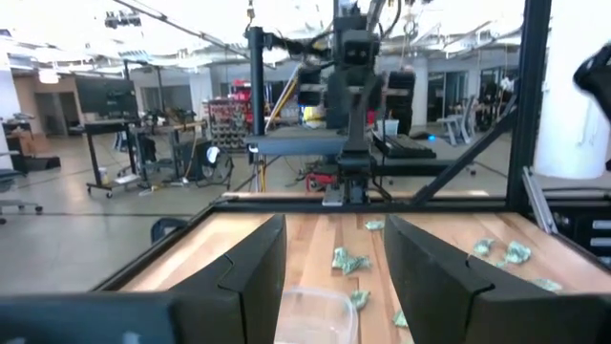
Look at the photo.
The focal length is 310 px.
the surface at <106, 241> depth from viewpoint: 2.3 metres
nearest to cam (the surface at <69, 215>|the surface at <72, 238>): the surface at <72, 238>
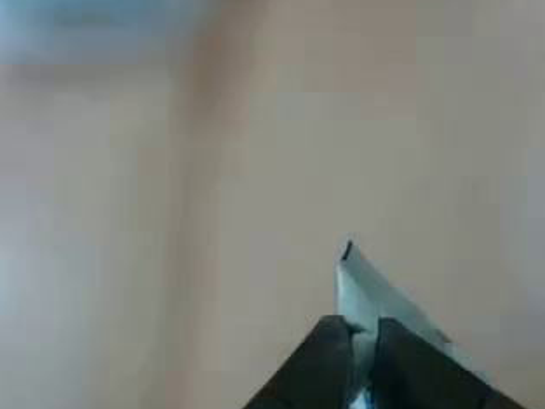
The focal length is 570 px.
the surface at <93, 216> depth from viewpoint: 0.2 metres
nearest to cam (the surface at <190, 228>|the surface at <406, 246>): the surface at <406, 246>
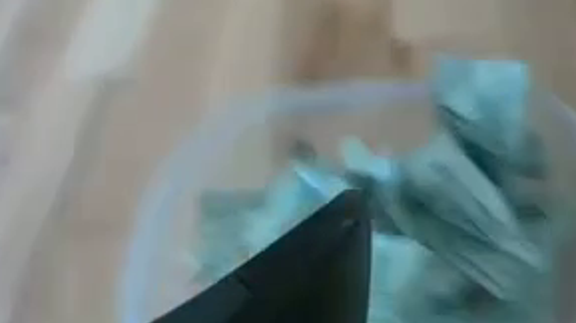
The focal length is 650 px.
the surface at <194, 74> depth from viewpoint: 0.3 metres
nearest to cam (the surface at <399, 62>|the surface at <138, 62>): the surface at <399, 62>
